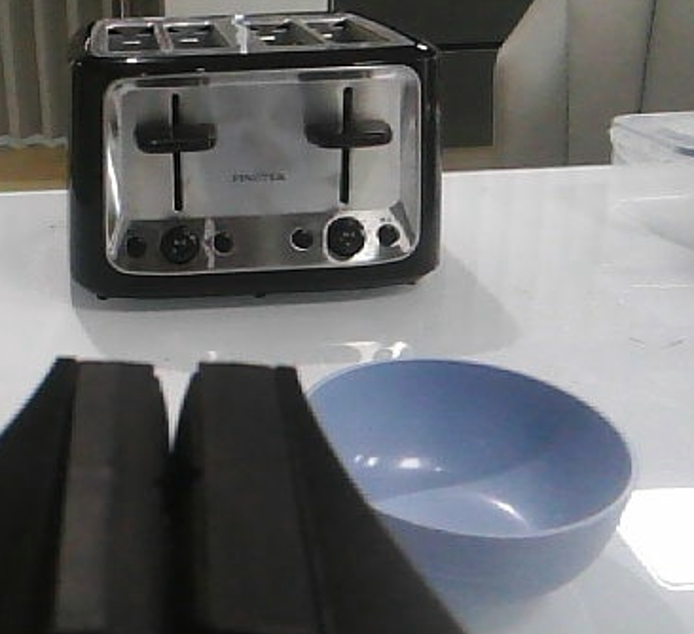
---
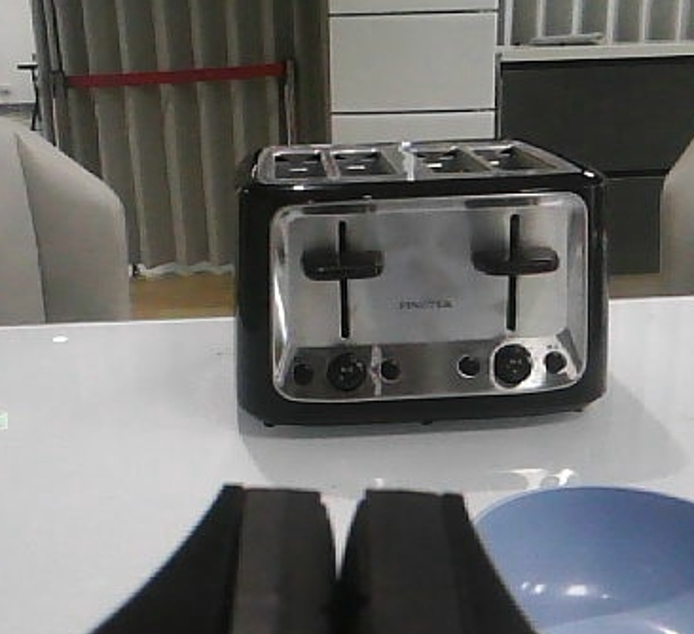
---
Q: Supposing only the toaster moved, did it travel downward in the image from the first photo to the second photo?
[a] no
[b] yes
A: b
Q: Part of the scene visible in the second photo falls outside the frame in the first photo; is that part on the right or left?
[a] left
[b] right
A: a
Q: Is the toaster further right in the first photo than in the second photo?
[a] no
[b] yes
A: a
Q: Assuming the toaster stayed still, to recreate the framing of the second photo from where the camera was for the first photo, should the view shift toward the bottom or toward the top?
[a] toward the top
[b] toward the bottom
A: a
